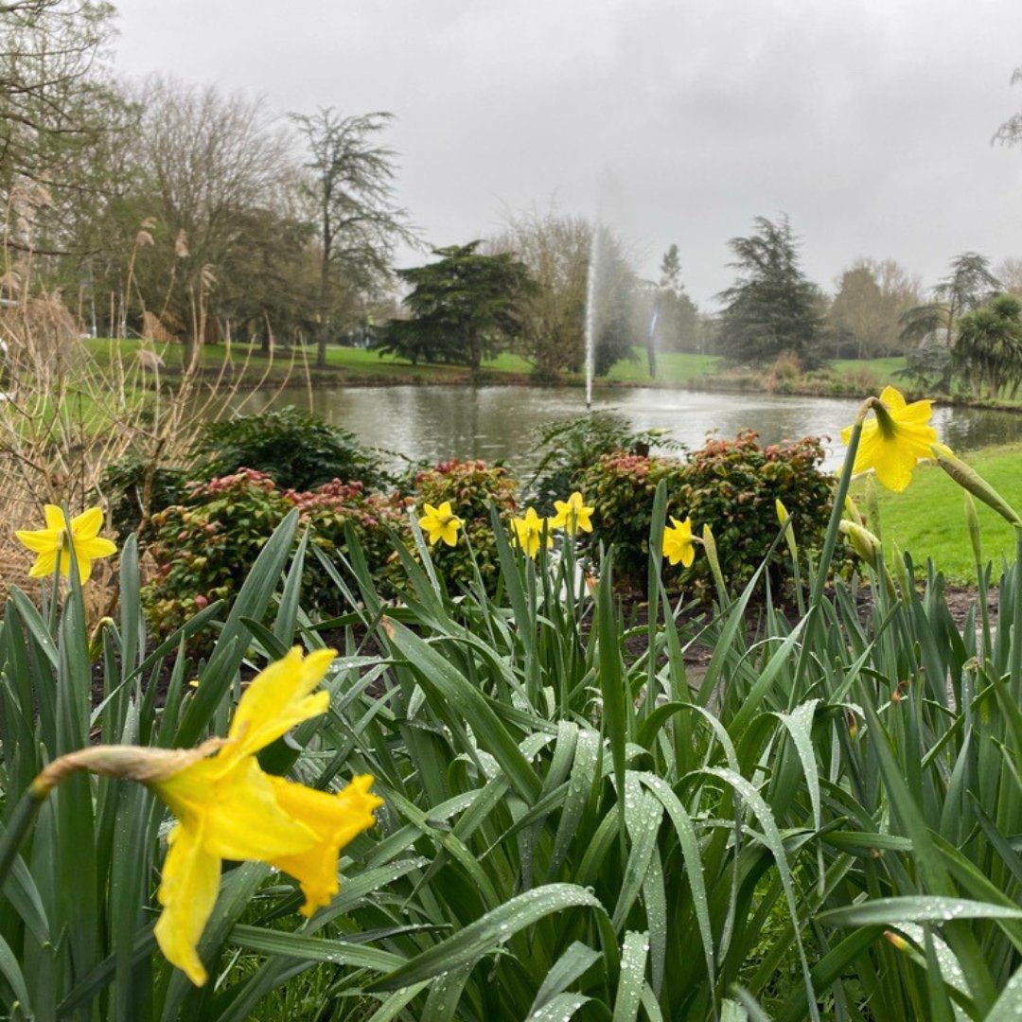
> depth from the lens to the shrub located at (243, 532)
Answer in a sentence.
Its depth is about 4.15 m.
